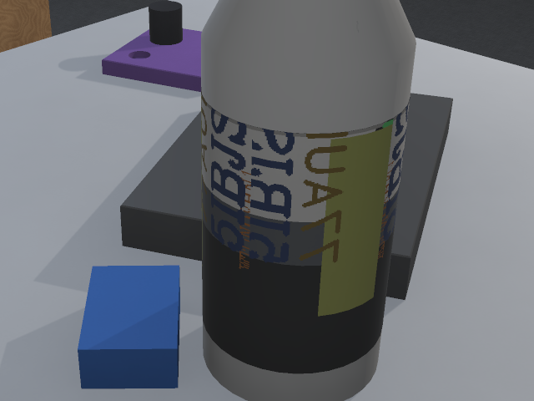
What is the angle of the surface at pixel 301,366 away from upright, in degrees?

About 0°

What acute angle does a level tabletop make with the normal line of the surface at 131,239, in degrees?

About 0°

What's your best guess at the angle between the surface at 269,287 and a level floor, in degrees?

About 90°

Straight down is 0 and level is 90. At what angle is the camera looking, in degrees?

About 60°

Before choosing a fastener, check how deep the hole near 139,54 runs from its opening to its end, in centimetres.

About 0.4 cm

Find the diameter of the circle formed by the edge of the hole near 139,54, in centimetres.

About 1.3 cm

